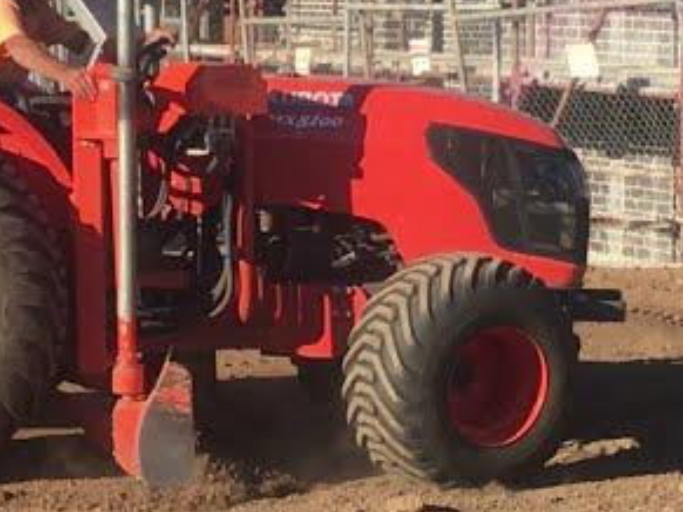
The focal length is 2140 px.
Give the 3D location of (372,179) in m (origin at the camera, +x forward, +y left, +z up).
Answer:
(8.50, -0.12, 0.30)

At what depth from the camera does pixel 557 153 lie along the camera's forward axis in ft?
28.9

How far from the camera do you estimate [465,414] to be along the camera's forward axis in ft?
27.4

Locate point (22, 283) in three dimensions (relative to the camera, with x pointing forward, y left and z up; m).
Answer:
(7.79, 1.17, -0.10)

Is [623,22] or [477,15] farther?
[623,22]

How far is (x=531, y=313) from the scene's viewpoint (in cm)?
826

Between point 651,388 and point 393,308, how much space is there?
2.85 meters

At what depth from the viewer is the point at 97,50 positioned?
334 inches

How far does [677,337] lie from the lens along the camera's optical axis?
12187 millimetres

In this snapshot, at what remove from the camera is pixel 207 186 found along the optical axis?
842 cm

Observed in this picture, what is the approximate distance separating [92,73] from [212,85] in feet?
1.50

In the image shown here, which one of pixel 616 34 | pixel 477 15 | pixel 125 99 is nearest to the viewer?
pixel 125 99

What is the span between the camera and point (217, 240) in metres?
8.45

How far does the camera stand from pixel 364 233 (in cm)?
874

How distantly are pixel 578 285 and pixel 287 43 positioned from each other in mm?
16889

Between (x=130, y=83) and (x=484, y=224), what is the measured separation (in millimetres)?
1742

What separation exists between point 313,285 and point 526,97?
11227mm

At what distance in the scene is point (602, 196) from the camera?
57.7ft

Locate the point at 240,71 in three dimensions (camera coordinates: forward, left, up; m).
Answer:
(8.16, 0.38, 0.70)

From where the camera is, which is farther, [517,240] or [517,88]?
[517,88]

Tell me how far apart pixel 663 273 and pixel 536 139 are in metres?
6.04

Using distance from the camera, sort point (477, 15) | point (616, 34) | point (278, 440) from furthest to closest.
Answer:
1. point (616, 34)
2. point (477, 15)
3. point (278, 440)
